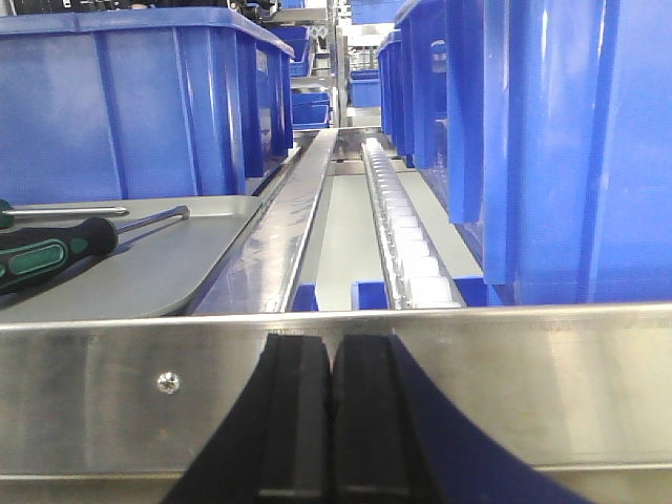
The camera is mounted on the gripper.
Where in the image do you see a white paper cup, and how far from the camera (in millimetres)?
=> not in the image
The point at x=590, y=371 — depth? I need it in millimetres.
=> 186
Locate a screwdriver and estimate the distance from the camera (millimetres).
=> x=47, y=253, 278 millimetres
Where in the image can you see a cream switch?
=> no cream switch visible
